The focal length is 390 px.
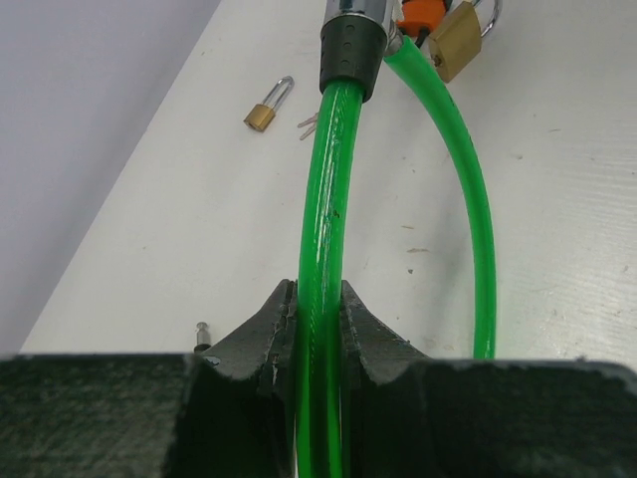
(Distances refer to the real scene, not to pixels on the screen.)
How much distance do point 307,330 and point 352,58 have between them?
0.080 m

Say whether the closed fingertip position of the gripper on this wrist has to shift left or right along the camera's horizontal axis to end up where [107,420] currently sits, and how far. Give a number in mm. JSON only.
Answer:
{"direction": "left", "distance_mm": 17}

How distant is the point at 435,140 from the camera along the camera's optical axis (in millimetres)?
318

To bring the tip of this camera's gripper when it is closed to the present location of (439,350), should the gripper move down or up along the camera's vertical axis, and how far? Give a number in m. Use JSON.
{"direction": "down", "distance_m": 0.050}

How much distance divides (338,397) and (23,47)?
0.591 meters

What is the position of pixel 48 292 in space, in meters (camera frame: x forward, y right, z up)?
(0.547, -0.384, -0.070)

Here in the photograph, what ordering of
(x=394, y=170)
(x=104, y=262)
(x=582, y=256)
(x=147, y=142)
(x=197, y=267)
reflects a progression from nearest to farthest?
(x=582, y=256)
(x=394, y=170)
(x=197, y=267)
(x=104, y=262)
(x=147, y=142)

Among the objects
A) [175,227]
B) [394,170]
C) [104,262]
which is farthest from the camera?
[104,262]

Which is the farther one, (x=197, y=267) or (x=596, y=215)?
(x=197, y=267)

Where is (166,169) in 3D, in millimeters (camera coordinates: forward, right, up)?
(503, -197, 95)

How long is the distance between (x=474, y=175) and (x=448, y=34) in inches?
6.80

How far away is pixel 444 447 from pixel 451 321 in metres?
0.243

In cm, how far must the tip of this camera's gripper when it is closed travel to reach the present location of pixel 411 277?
14.9

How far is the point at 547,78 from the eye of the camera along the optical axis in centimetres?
29.1

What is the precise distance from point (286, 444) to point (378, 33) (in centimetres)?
11.4

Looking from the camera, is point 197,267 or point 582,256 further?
point 197,267

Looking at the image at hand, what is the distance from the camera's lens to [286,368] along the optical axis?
77mm

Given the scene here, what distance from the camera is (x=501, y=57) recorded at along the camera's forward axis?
0.319 m

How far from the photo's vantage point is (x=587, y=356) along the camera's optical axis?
211 mm

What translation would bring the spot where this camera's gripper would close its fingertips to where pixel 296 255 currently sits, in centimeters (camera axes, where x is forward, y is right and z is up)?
(19.3, -2.0, 0.7)

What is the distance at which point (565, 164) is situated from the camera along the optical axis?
0.853 feet

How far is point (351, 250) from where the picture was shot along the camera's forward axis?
317 mm

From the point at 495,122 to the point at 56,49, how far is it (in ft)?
1.767

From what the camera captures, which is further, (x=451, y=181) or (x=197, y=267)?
(x=197, y=267)

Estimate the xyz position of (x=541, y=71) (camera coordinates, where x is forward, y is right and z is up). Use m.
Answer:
(0.295, 0.171, 0.131)

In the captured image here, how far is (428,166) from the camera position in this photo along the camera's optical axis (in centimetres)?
31.2

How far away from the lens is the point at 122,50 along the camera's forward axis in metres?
0.559
